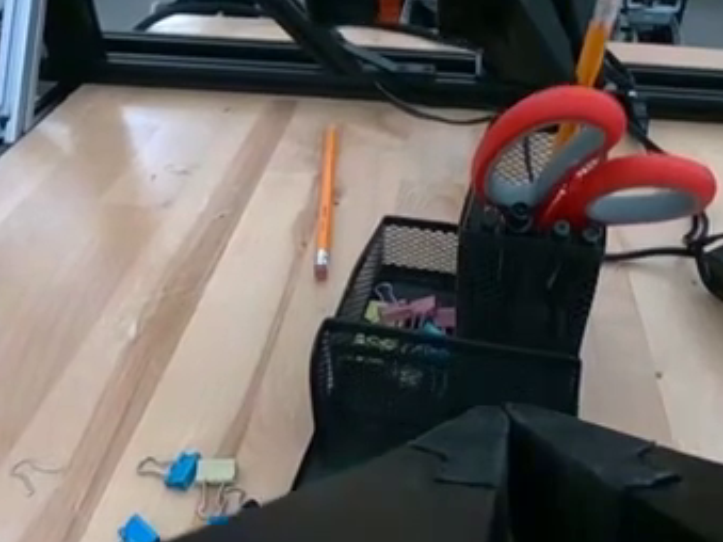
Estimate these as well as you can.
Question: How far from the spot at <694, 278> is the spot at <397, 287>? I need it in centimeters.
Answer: 17.3 cm or so.

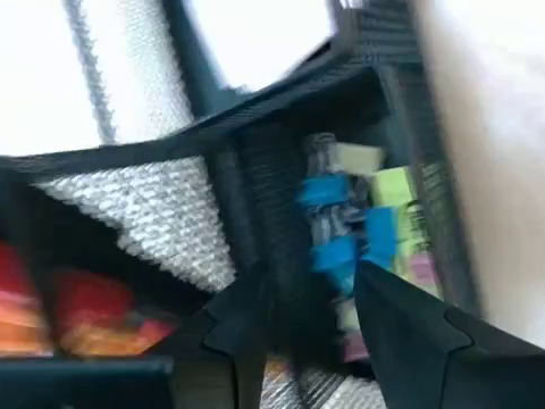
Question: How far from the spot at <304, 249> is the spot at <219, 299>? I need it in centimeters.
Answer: 6.9 cm or so.

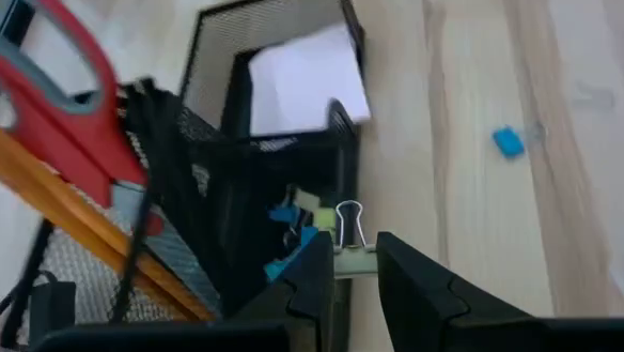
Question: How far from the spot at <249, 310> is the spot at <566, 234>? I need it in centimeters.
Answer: 16.4 cm or so.

